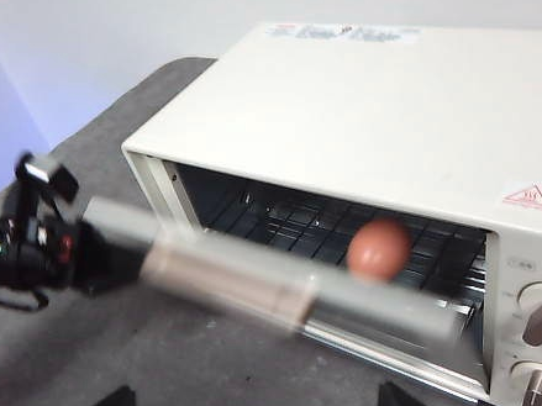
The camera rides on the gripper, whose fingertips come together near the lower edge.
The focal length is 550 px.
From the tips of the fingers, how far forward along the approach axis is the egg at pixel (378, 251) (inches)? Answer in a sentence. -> Moving straight along its axis, the tool tip reaches the level of the egg at pixel (378, 251) after 11.8 in.
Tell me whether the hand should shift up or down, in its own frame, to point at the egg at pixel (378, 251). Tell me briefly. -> Shift down.
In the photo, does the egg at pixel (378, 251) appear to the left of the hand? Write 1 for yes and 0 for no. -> 0
